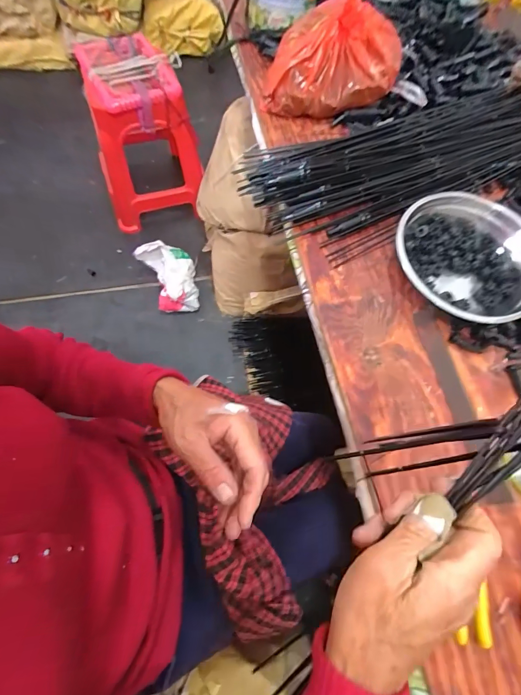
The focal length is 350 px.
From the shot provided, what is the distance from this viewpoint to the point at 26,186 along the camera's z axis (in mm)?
1546

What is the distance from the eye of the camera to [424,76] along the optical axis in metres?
0.719

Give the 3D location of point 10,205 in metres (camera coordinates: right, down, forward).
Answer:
(-1.073, -0.610, 1.487)

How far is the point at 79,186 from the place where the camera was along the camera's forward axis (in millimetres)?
1545

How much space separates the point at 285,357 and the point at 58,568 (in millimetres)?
1014

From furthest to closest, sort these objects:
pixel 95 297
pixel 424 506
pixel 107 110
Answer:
pixel 95 297, pixel 107 110, pixel 424 506

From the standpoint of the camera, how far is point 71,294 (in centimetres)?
135.2

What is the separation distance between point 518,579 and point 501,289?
0.393 meters

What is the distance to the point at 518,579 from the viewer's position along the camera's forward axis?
1.320ft

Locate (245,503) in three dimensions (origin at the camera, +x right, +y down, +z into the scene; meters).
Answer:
(-0.012, 0.124, 0.275)

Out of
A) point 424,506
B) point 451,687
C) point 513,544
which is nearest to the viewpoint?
point 424,506

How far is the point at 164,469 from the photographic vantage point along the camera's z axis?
0.485 metres

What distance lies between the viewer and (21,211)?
1465mm

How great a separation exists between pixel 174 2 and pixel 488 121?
2008mm

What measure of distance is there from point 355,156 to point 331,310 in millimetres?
293

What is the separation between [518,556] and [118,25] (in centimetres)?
248.6

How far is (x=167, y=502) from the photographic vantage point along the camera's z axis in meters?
0.464

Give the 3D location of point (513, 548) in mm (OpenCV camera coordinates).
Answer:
(303, 240, 415)

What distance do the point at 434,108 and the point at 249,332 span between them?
0.833m

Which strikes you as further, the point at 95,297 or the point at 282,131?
the point at 95,297

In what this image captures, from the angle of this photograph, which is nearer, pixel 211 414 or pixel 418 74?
pixel 211 414

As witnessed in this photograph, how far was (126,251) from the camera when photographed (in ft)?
4.706
